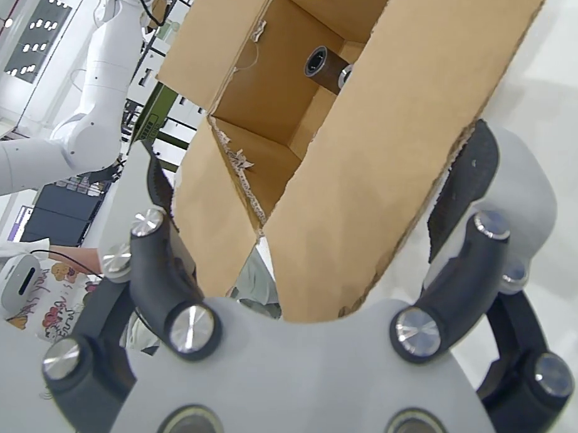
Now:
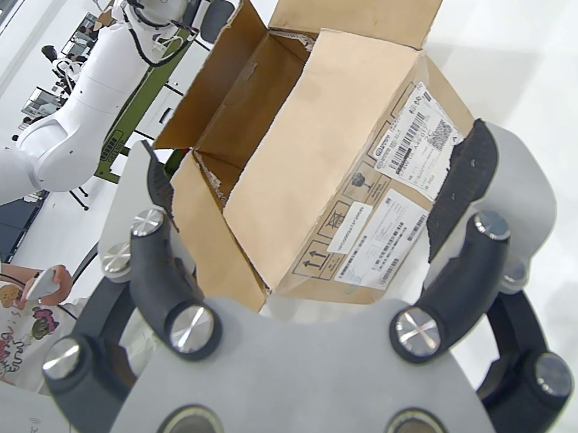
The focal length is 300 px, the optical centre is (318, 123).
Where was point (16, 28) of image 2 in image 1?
[71, 38]
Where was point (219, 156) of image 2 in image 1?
[236, 121]
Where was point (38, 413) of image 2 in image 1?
hidden
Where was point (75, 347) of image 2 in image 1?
on the gripper
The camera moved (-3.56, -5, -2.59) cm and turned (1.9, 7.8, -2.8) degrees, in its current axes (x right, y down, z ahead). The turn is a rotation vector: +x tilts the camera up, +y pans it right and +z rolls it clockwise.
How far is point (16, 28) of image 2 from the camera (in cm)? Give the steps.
In image 1: (71, 38)
Lens distortion: too large to triangulate
Depth ≈ 457.0 cm
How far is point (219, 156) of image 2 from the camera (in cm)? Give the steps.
In image 1: (236, 121)
Lens distortion: small
Corrected for the turn = (236, 121) rotated by (-1.9, -7.8, 2.8) degrees = (190, 126)
Parallax in y = 126 − 156 = -30 px
Pixels from centre = 126 − 123 = 3 px
Depth = (focal length × move down − pixels from centre × move ahead) ÷ parallax = (300 × (-5) − 3 × (-2.59)) ÷ (-30) = (-1500 − (-7.77)) ÷ (-30) = -1492.23 ÷ (-30) = 49.7 cm
